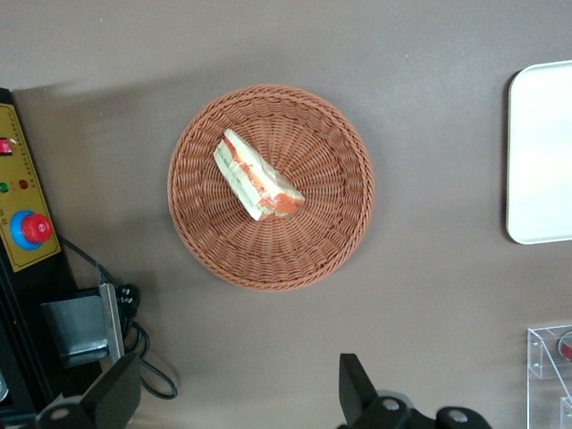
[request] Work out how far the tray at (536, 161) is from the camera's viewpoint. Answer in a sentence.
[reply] The tray at (536, 161) is at a depth of 52.2 cm.
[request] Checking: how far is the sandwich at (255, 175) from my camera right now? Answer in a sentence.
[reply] The z-distance from the camera to the sandwich at (255, 175) is 43.7 cm.
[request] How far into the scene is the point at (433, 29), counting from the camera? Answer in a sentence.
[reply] From the viewpoint of this photo, the point at (433, 29) is 49.0 cm away.
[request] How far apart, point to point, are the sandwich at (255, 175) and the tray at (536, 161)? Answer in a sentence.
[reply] The distance separating the sandwich at (255, 175) and the tray at (536, 161) is roughly 42.8 cm.
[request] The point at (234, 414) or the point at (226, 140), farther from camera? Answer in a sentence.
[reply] Between the point at (234, 414) and the point at (226, 140), the object deeper in the scene is the point at (234, 414).
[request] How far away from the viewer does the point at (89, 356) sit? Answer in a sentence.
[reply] The point at (89, 356) lies at roughly 53.9 cm from the camera.
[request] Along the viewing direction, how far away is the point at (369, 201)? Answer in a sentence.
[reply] Relative to the camera, the point at (369, 201) sits at a depth of 48.7 cm.
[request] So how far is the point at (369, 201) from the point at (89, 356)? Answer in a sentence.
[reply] The Euclidean distance from the point at (369, 201) to the point at (89, 356) measures 49.0 cm.
